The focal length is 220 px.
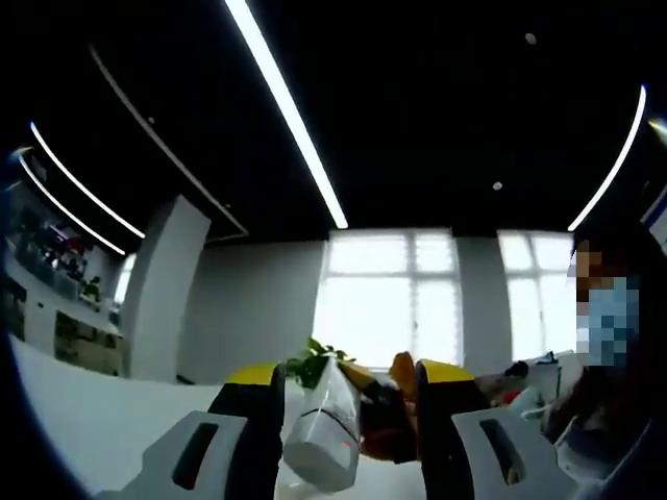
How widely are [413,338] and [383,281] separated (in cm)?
79.4

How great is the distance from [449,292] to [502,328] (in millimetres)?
839

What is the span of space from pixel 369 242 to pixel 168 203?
9.636 feet

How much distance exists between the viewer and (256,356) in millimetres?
2595

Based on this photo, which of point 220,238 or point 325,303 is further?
point 220,238

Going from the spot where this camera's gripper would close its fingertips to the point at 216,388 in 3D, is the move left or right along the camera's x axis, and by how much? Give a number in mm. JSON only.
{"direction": "left", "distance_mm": 696}

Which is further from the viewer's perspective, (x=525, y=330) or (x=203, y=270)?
(x=203, y=270)

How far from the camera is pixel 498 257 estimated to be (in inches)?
94.69

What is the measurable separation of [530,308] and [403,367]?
2.095 m

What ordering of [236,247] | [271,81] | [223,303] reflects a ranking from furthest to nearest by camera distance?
[236,247] → [223,303] → [271,81]

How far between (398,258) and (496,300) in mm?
1392

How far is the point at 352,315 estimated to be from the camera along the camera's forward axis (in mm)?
2652

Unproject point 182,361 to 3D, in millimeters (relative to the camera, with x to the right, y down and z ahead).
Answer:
(-2786, 1701, 2763)

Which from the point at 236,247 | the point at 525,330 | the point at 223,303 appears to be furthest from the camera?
the point at 236,247

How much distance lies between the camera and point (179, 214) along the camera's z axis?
2292 millimetres

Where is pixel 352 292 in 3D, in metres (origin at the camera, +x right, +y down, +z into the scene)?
(0.099, 0.367, 2.773)

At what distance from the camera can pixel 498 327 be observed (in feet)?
6.782

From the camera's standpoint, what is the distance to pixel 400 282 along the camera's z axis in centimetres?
267.4

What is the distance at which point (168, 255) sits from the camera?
2.133m

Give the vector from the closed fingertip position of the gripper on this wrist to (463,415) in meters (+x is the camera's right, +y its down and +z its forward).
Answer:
(0.043, 0.002, -0.070)

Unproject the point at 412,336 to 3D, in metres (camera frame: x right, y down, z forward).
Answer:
(0.775, 0.852, 2.372)

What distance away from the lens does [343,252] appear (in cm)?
304.5

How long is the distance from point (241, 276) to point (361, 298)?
1891 mm

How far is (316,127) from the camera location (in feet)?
5.935

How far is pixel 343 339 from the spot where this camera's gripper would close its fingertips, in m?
2.574

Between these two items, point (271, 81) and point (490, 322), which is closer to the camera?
point (271, 81)

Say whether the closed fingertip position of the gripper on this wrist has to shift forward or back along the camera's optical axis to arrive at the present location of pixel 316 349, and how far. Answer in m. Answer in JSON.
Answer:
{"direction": "forward", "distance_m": 0.942}
